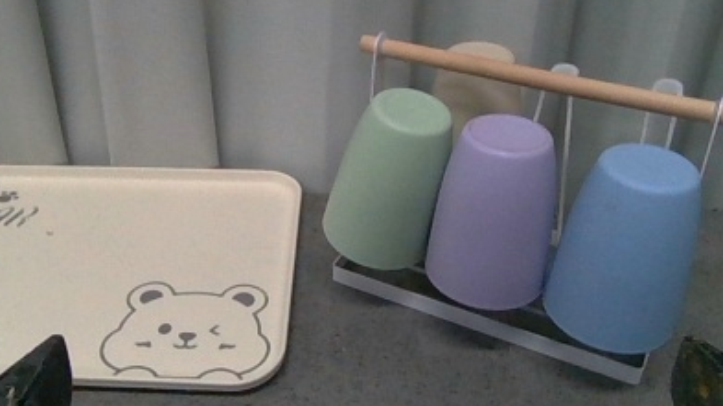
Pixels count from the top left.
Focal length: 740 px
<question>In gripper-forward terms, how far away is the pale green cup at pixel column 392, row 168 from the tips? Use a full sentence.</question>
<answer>Only counting the approach direction, the pale green cup at pixel column 392, row 168 is forward of the fingertip plane by 334 mm.</answer>
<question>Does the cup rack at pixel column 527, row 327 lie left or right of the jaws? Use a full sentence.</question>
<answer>In this image, the cup rack sits on the gripper's right.</answer>
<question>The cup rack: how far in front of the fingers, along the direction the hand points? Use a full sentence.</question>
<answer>Looking down the gripper's axis, the fingertips are behind the cup rack by 309 mm.</answer>
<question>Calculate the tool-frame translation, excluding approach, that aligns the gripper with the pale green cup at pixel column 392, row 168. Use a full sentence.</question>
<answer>The sideways and vertical offset from the gripper's axis to the pale green cup at pixel column 392, row 168 is 51 mm to the right and 151 mm down.</answer>
